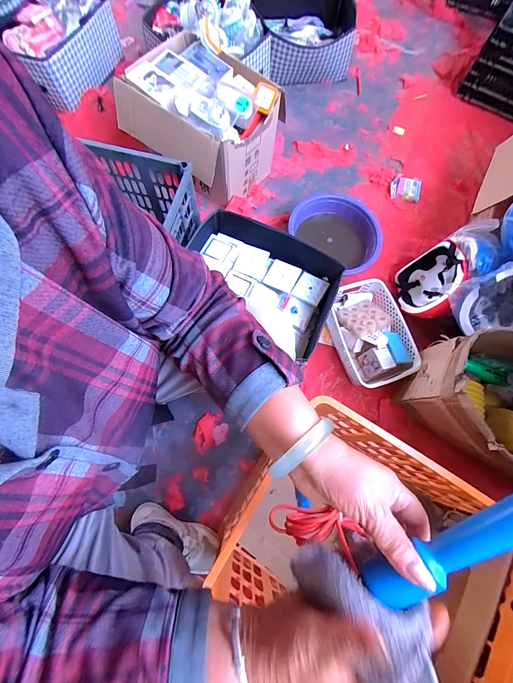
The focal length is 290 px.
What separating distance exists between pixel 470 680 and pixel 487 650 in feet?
0.17

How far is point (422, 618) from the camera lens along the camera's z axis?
21.2 cm

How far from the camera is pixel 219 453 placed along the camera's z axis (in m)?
0.78

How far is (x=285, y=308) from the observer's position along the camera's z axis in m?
0.83

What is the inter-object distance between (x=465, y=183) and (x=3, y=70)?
1497 mm

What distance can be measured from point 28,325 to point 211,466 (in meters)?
0.68

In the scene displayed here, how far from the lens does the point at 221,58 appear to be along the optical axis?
0.87 metres

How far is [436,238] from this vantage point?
40.86 inches

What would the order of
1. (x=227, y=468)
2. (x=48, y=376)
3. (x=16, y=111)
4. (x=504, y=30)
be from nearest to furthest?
(x=16, y=111), (x=48, y=376), (x=227, y=468), (x=504, y=30)

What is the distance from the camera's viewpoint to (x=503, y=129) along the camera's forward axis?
115.6 centimetres

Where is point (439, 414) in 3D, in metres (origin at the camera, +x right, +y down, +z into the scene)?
(0.434, 0.175, 0.680)

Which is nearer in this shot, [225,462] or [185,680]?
[185,680]

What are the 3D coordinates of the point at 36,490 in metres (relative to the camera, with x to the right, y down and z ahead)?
(-0.166, 0.112, 0.215)

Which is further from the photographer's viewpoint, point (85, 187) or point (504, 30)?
point (504, 30)

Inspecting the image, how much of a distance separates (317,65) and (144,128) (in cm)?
91.0

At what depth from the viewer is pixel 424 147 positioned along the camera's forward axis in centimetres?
113.8

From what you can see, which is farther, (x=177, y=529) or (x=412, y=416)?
(x=412, y=416)

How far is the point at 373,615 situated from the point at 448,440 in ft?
2.26

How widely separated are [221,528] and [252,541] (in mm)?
81

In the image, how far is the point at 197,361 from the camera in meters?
0.30

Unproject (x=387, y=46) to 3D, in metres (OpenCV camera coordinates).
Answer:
(0.625, -1.411, 1.368)

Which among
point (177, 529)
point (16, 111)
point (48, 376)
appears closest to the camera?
point (16, 111)

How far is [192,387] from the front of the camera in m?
0.46
